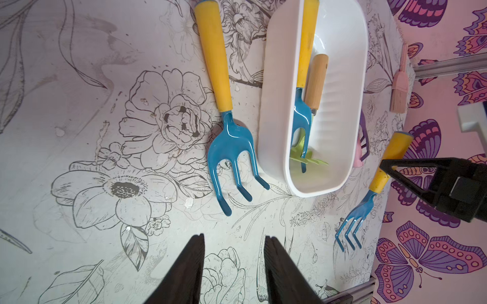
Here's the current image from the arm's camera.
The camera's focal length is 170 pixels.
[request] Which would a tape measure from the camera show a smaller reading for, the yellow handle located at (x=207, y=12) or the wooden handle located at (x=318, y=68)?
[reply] the yellow handle
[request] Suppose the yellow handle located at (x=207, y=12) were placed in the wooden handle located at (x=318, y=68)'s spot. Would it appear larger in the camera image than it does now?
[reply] no
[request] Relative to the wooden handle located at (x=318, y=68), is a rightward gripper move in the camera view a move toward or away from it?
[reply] toward
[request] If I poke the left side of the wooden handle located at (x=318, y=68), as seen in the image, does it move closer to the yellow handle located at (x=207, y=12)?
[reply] no
